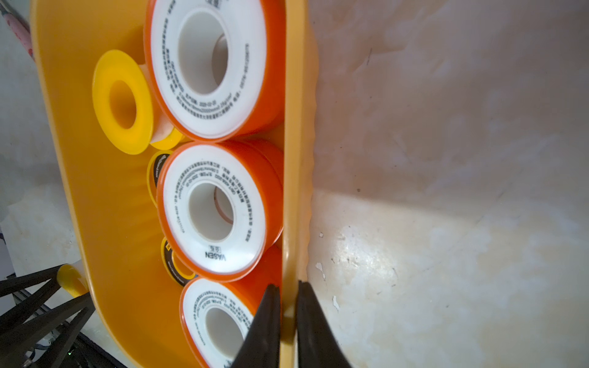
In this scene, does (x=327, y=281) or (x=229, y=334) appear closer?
(x=229, y=334)

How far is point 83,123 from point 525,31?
0.251 metres

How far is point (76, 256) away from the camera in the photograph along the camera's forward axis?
312 mm

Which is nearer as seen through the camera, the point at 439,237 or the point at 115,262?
the point at 439,237

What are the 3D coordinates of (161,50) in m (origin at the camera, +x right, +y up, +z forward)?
(-0.065, 0.061, 0.105)

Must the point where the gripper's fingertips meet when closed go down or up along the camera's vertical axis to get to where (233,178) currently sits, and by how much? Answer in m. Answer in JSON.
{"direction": "up", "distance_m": 0.051}

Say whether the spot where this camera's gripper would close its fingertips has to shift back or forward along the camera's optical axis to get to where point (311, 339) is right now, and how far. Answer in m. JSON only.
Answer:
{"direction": "back", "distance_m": 0.032}

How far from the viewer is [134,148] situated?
14.0 cm

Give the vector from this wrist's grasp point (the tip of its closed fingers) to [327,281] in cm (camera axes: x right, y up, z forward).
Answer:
(2.8, -1.9, 5.5)

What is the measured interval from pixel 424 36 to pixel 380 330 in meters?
0.168

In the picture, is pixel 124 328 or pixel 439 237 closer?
pixel 439 237

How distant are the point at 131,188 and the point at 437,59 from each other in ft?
0.737

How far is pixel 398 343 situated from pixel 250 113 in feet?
0.545

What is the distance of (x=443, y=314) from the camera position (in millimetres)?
125

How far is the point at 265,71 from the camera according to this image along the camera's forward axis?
0.088 metres

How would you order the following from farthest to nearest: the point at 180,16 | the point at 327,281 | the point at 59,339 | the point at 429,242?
the point at 59,339 → the point at 327,281 → the point at 429,242 → the point at 180,16

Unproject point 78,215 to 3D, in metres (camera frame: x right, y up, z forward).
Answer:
(-0.150, -0.024, 0.147)

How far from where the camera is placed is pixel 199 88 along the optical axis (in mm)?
104

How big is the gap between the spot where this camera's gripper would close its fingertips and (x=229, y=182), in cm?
5.8

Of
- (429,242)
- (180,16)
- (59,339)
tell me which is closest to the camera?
(180,16)

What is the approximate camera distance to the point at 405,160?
0.115 meters

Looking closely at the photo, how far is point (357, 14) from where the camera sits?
0.110 metres

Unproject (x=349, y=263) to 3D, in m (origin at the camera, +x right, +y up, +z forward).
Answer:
(0.042, -0.054, 0.141)

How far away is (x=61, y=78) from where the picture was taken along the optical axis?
131mm

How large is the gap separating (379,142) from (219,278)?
0.115 m

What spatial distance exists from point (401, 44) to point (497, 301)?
13.9cm

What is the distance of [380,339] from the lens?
144 millimetres
